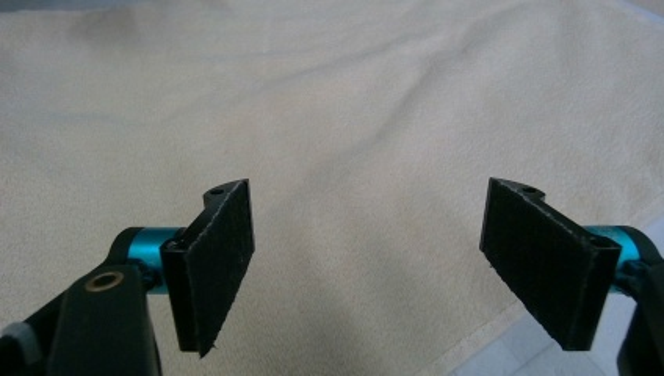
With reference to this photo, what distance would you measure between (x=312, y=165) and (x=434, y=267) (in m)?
0.080

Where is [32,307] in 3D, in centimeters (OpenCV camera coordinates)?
(-12.4, 5.0, 14.0)

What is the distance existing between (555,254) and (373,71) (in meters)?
0.185

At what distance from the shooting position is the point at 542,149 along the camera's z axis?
0.187 meters

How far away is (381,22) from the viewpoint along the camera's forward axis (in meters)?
0.268

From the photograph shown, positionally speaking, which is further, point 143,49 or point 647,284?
point 143,49

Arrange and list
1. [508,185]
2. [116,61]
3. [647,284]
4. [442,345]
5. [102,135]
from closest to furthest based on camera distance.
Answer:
[647,284], [508,185], [442,345], [102,135], [116,61]

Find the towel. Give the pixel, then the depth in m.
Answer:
(351, 118), 0.205 m

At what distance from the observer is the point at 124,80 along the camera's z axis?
23.2 centimetres

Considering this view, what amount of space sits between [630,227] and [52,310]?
12.1cm

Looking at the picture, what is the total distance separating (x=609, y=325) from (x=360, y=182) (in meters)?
0.118

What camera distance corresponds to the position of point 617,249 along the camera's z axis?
0.207 ft

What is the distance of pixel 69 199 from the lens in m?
0.174

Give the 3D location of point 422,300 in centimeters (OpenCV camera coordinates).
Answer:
(3.7, 4.6, 14.0)

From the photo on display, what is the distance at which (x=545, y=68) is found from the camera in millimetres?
230

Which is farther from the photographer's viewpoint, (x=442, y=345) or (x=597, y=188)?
(x=597, y=188)

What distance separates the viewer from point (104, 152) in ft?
0.633

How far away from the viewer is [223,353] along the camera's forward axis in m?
0.130
